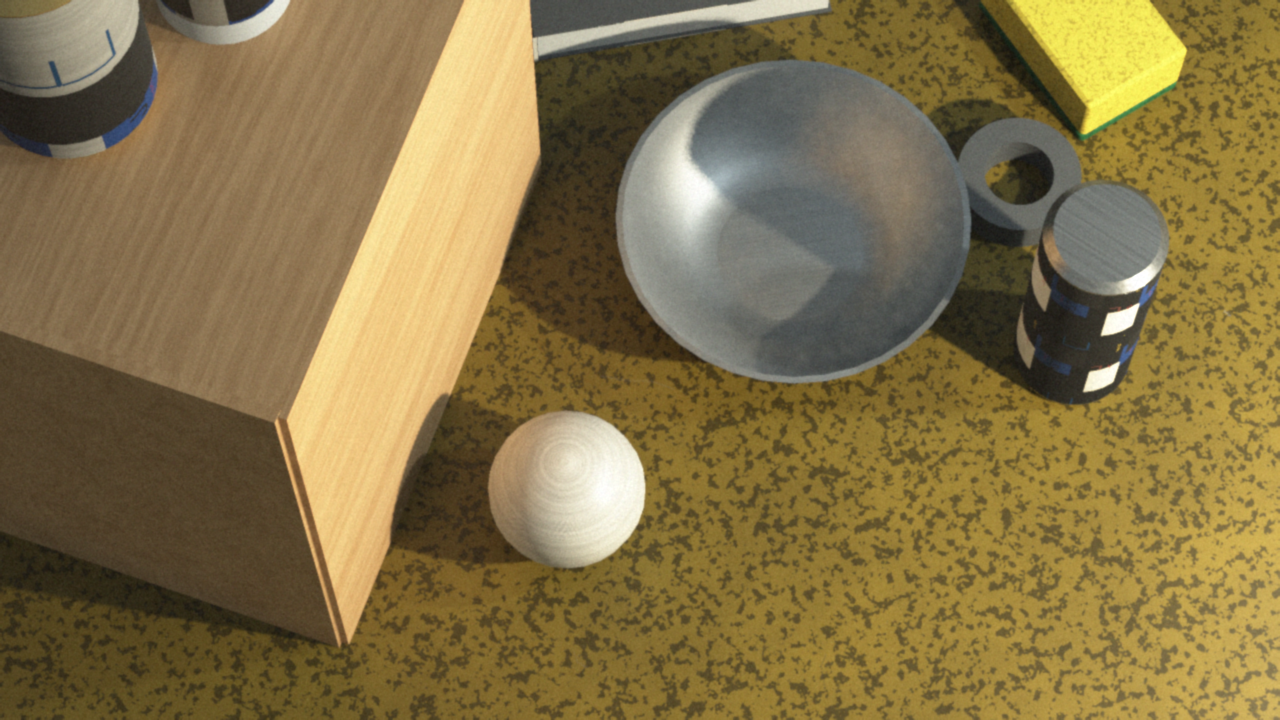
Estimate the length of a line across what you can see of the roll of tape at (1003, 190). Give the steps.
Real span ≈ 6.0 cm
Edges: (975, 230), (1049, 126)
Span in pixels = √((1049 − 975)² + (230 − 126)²) = 128 px
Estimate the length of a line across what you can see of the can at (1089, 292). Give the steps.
Real span ≈ 5.2 cm
Edges: (1031, 273), (1146, 311)
Span in pixels = √((1146 − 1031)² + (311 − 273)²) = 121 px
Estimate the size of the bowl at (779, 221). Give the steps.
Real span ≈ 15.9 cm
Edges: (616, 221), (970, 221)
Span in pixels = 970 − 616 = 354 px
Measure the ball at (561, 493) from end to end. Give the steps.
Real span ≈ 6.7 cm
Edges: (511, 544), (621, 434)
Span in pixels = √((621 − 511)² + (544 − 434)²) = 156 px
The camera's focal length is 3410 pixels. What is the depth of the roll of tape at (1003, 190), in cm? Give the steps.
Distance from the camera = focal length × real span ÷ span in pixels = 3410 × 6.0 ÷ 128 = 159.8 cm
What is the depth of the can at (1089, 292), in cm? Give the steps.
Distance from the camera = focal length × real span ÷ span in pixels = 3410 × 5.2 ÷ 121 = 146.5 cm
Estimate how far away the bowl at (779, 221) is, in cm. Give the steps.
Distance from the camera = focal length × real span ÷ span in pixels = 3410 × 15.9 ÷ 354 = 153.2 cm
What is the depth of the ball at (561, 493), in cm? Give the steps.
Distance from the camera = focal length × real span ÷ span in pixels = 3410 × 6.7 ÷ 156 = 146.5 cm
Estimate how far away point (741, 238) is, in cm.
156.7
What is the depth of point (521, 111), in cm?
149.3
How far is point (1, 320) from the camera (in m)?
1.260
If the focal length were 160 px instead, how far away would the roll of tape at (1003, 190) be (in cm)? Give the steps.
Distance from the camera = focal length × real span ÷ span in pixels = 160 × 6.0 ÷ 128 = 7.5 cm
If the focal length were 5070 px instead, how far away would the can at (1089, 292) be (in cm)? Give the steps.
Distance from the camera = focal length × real span ÷ span in pixels = 5070 × 5.2 ÷ 121 = 217.9 cm
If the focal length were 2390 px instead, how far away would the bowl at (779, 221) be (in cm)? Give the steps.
Distance from the camera = focal length × real span ÷ span in pixels = 2390 × 15.9 ÷ 354 = 107.3 cm
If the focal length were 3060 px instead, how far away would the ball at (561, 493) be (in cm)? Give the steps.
Distance from the camera = focal length × real span ÷ span in pixels = 3060 × 6.7 ÷ 156 = 131.4 cm
